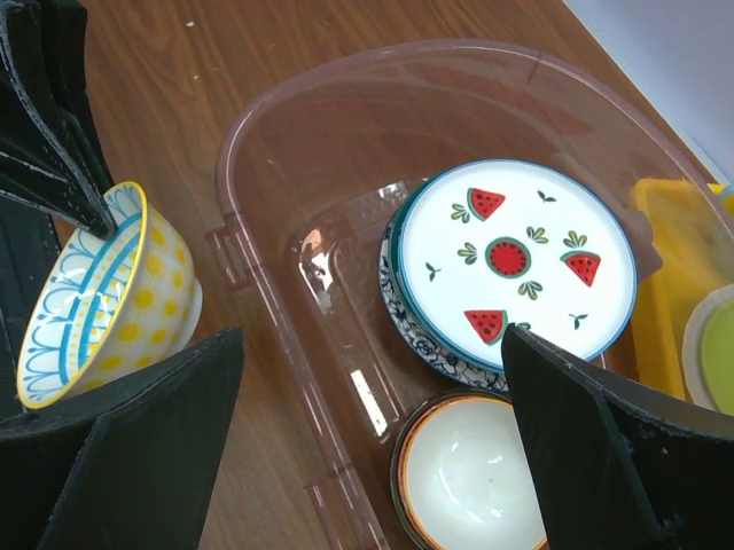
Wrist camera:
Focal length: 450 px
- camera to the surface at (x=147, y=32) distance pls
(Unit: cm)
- Around 55.1 centimeters.
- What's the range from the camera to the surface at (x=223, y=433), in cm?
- The camera is 12.9 centimeters from the surface at (x=223, y=433).
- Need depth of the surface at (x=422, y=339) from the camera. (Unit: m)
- Estimated at 0.388 meters.
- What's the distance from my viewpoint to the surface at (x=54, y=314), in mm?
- Maybe 259 millimeters.
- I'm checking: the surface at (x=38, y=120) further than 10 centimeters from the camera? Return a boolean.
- True
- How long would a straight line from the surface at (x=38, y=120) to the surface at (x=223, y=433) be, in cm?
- I'd say 19.7 centimeters.
